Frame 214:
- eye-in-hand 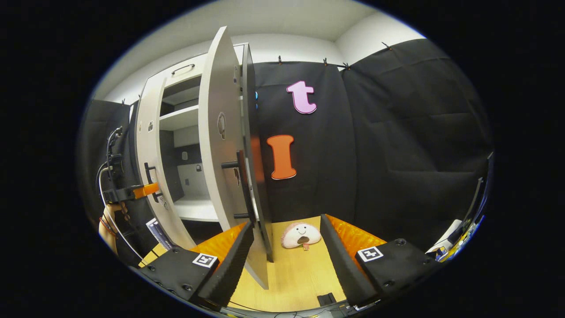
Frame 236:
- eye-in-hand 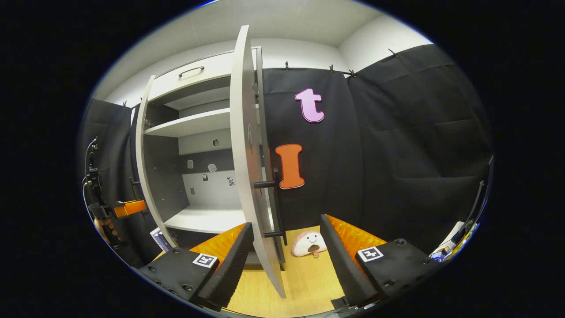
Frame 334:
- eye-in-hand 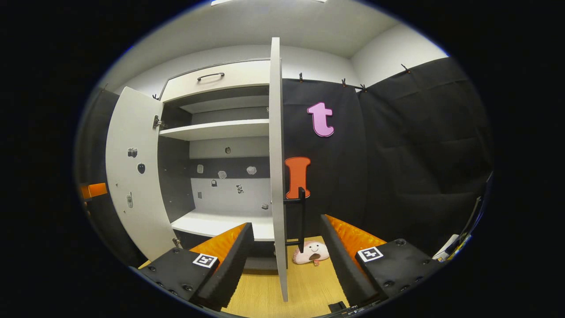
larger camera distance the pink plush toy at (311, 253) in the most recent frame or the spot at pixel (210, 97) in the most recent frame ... The pink plush toy at (311, 253) in the most recent frame
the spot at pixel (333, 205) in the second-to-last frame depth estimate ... 11.5 inches
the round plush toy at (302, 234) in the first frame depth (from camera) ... 7.7 inches
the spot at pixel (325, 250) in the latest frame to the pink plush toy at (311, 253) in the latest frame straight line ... 1.0 inches
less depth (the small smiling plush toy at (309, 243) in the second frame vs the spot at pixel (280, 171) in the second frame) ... The small smiling plush toy at (309, 243) in the second frame
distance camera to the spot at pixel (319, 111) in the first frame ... 11.0 inches
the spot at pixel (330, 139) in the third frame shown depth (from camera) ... 11.4 inches
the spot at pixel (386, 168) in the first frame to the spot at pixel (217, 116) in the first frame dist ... 11.4 inches
